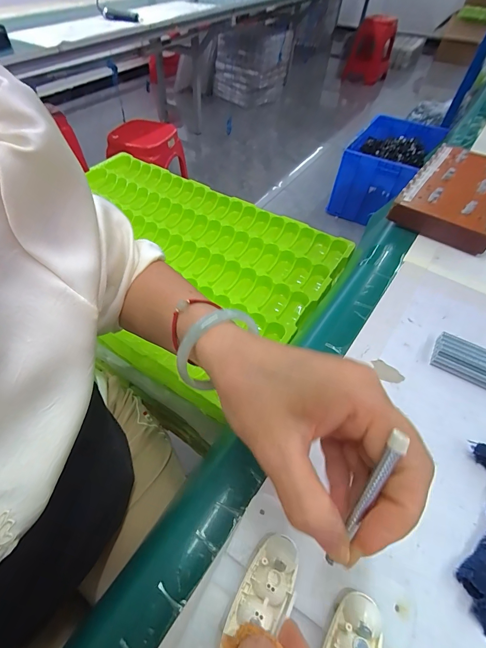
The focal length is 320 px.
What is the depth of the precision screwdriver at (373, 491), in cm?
13.7
